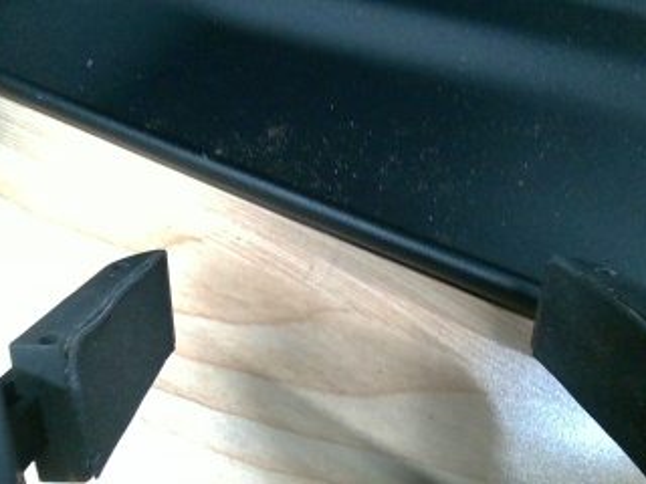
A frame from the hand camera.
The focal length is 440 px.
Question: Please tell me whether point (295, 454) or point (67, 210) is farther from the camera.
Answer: point (67, 210)

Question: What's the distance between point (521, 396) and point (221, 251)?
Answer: approximately 10.9 cm

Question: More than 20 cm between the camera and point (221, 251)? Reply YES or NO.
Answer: NO

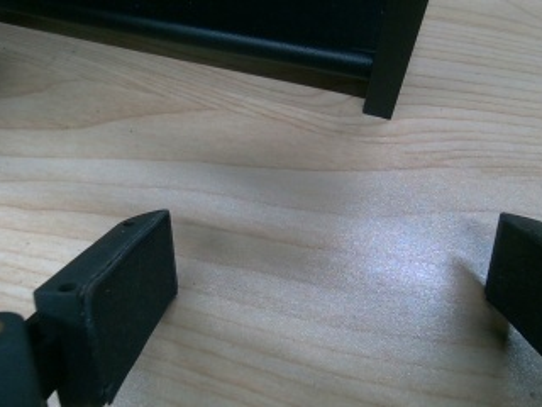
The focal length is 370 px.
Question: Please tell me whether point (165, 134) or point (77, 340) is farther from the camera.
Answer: point (165, 134)

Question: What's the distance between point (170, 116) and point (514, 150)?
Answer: approximately 14.9 cm

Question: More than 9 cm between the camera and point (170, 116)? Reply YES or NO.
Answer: YES

